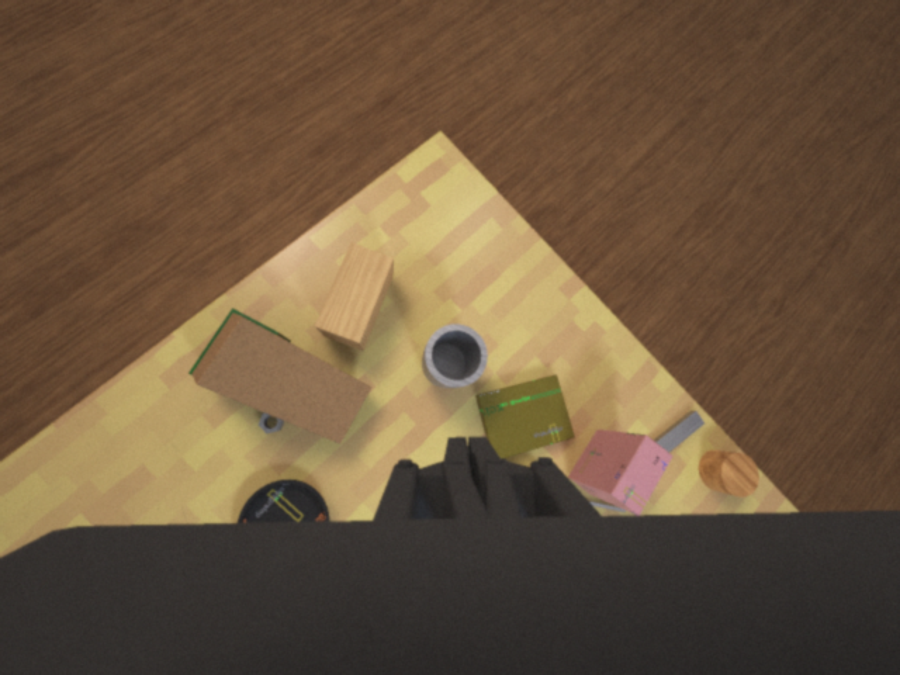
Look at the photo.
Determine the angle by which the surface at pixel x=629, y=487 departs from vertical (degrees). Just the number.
90
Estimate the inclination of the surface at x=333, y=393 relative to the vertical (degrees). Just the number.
58
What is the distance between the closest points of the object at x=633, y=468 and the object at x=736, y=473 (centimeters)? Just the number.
8.0
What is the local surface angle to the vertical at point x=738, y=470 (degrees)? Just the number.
90
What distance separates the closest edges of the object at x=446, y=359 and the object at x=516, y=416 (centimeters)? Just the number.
1.6
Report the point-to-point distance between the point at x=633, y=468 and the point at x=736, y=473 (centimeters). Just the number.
13.3
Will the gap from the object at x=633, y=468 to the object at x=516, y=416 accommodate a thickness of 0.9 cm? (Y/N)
Y
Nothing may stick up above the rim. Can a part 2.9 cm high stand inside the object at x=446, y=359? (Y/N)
Y
